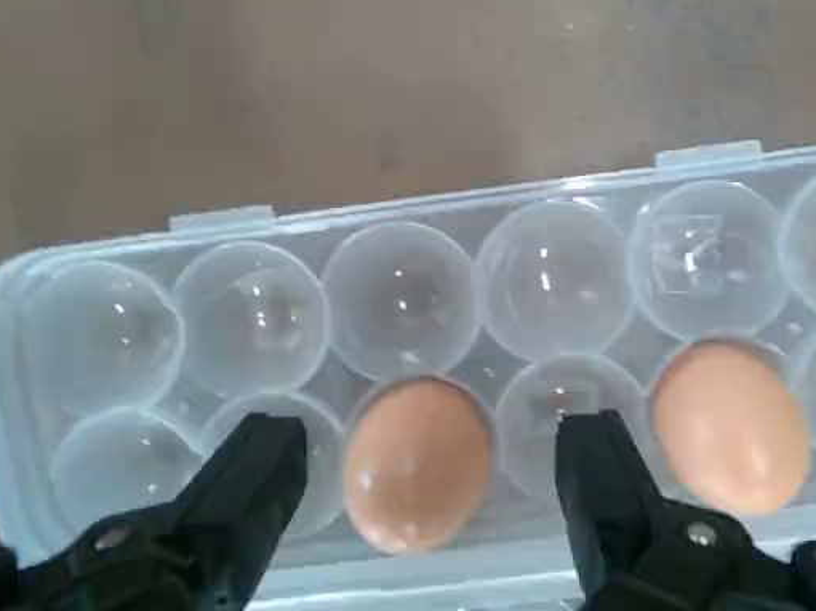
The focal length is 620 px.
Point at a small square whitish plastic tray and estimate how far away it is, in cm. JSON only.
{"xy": [551, 298], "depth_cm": 20.2}
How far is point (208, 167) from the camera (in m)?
0.215
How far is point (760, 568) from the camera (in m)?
0.087
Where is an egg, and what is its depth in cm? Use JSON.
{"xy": [418, 451], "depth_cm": 17.6}
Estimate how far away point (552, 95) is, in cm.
21.2
